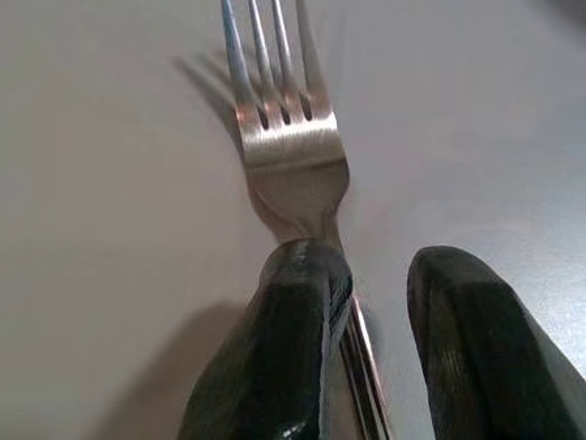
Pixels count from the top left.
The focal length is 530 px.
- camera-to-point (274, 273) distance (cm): 8.5
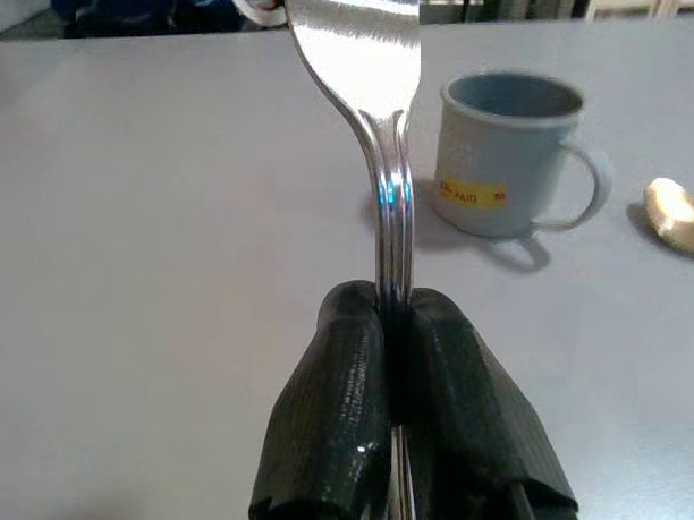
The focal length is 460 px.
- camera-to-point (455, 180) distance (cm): 27.8
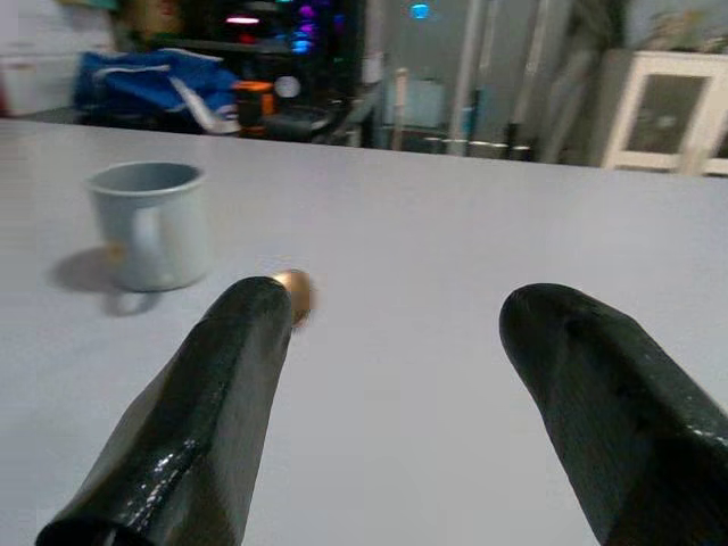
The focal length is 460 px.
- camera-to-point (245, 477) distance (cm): 7.3
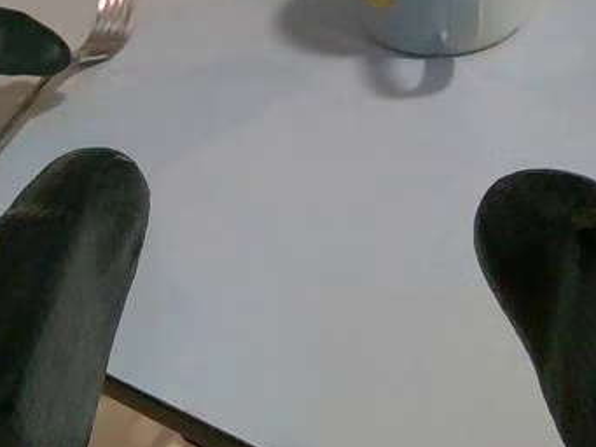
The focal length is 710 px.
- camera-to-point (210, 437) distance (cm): 21.2
